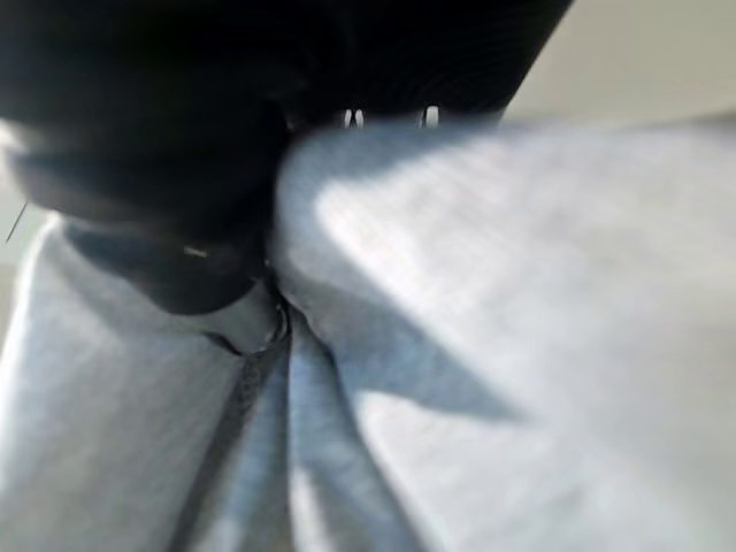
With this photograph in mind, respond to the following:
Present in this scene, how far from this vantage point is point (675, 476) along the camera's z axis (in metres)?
0.041

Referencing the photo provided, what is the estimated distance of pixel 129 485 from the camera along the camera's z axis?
80 mm

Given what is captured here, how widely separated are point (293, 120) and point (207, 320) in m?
0.047

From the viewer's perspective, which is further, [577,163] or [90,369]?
[90,369]

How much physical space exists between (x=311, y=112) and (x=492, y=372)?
0.181 ft

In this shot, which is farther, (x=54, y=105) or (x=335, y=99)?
(x=335, y=99)

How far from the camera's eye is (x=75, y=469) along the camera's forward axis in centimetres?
7.6

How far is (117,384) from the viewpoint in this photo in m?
0.080

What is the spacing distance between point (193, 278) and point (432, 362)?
0.162ft

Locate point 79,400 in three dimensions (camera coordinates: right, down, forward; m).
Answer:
(-0.058, 0.023, 0.078)

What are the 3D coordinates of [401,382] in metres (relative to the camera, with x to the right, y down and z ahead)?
(0.009, 0.016, 0.067)

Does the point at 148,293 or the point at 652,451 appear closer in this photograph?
the point at 652,451

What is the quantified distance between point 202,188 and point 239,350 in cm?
4.4

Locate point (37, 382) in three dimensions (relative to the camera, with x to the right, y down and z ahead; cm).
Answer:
(-6.5, 1.9, 7.6)

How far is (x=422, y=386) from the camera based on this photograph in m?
0.064

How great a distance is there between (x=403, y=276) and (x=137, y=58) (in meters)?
0.046

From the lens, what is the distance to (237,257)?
73mm

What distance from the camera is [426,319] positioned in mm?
60

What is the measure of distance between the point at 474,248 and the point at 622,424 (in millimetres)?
29

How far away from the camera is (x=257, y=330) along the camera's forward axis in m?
0.087

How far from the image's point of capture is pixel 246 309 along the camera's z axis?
8.2 centimetres
